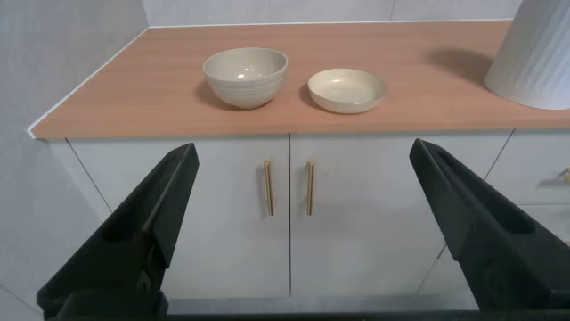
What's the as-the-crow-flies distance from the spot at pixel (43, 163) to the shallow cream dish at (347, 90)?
57.2cm.

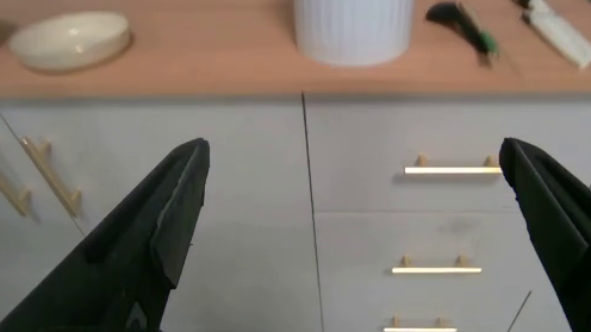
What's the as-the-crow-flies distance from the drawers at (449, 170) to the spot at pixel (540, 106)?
13.1cm.

